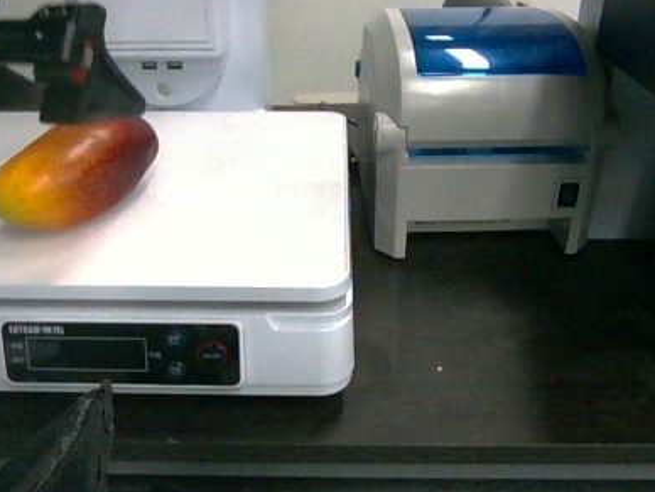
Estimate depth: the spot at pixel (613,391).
0.425 m
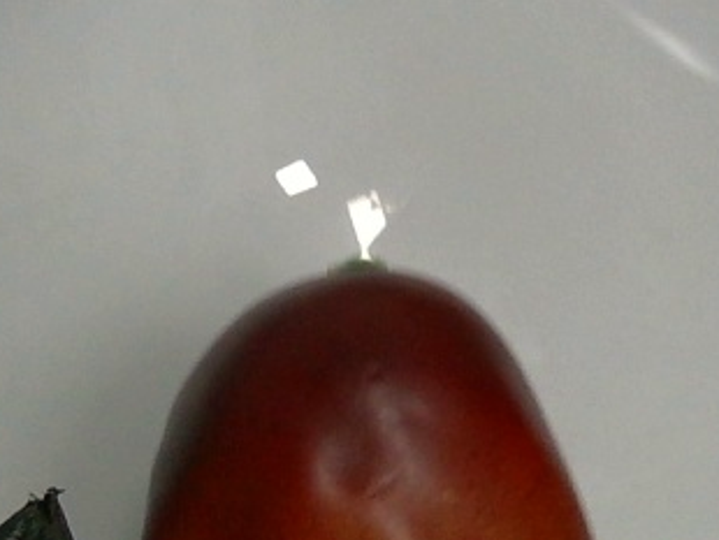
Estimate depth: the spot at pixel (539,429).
0.118 m
